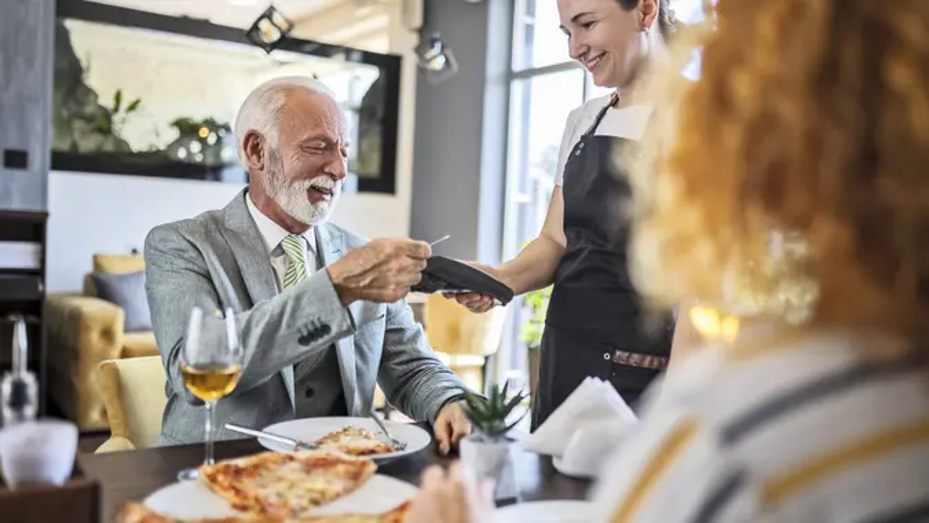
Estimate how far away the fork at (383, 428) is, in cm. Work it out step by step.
Edge pixels: (369, 412), (403, 449)
Actual size ≈ 8.5 cm
Apparent size = √((403 − 369)² + (449 − 412)²) = 50 px
Focal length ≈ 850 px
Depth = focal length × actual size / apparent size = 850 × 8.5 / 50 = 144.5 cm
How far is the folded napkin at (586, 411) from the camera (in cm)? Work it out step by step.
Edge pixels: (523, 446), (624, 400)
Actual size ≈ 16.7 cm
Apparent size = √((624 − 523)² + (446 − 400)²) = 111 px
Depth = focal length × actual size / apparent size = 850 × 16.7 / 111 = 127.9 cm
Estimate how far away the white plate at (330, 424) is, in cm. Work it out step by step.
Edge pixels: (266, 427), (426, 447)
Actual size ≈ 28.4 cm
Apparent size = √((426 − 266)² + (447 − 427)²) = 161 px
Depth = focal length × actual size / apparent size = 850 × 28.4 / 161 = 149.9 cm
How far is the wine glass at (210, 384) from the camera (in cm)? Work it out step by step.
Edge pixels: (210, 311), (210, 464)
Actual size ≈ 23.0 cm
Apparent size = 464 − 311 = 153 px
Depth = focal length × actual size / apparent size = 850 × 23.0 / 153 = 127.8 cm
